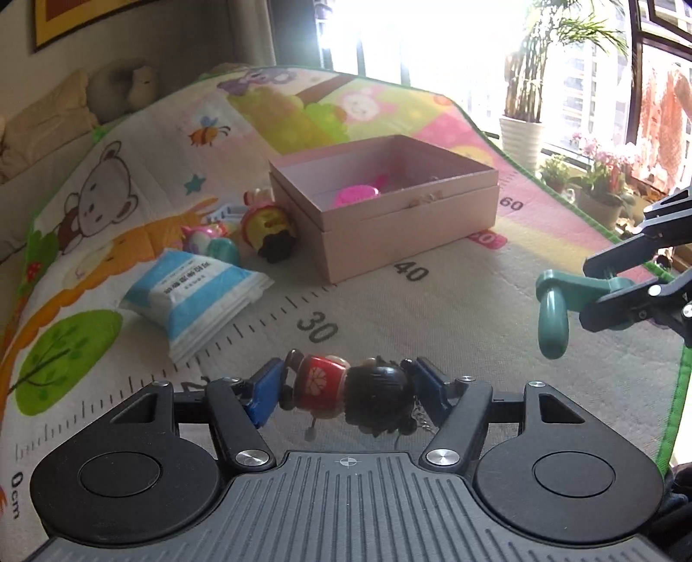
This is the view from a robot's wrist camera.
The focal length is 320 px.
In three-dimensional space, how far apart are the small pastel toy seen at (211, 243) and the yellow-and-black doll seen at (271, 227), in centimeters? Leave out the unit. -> 5.9
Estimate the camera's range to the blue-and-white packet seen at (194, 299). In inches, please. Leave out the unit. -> 8.6
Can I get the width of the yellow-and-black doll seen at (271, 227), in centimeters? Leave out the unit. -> 6.0
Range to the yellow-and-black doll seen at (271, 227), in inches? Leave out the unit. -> 11.5
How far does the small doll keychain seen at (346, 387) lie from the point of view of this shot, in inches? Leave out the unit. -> 5.3
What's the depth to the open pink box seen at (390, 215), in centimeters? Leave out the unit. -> 26.2
